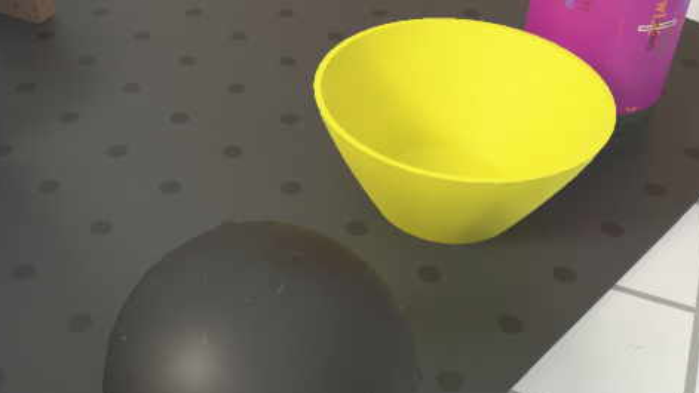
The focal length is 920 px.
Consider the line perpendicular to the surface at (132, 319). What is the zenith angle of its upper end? 50 deg
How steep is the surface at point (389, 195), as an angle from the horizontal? 62 deg
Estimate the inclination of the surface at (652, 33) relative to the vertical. 0 deg
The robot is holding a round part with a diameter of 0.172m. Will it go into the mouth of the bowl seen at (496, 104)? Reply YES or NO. NO
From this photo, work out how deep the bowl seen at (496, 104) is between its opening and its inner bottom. 0.038m
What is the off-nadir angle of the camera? 51 deg
